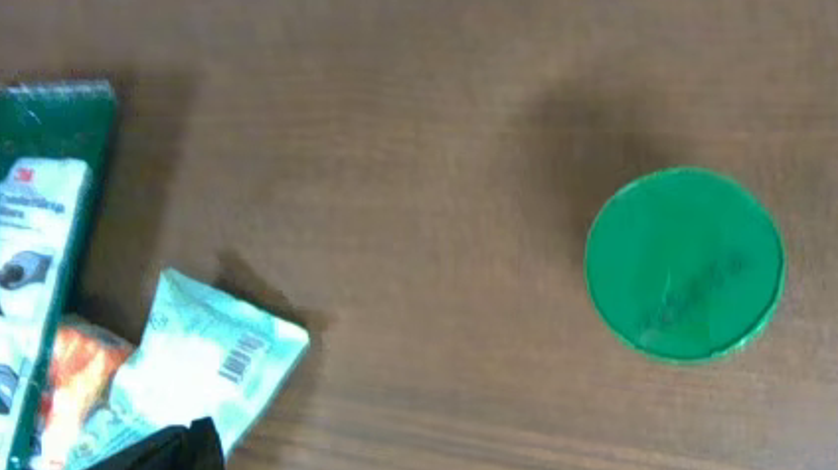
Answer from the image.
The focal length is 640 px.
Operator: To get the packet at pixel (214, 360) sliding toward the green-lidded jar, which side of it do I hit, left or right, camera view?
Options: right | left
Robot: left
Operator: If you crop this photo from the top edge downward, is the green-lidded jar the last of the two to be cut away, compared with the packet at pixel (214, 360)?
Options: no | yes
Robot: no
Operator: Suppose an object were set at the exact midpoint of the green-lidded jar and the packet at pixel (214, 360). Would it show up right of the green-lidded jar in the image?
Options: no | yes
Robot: no
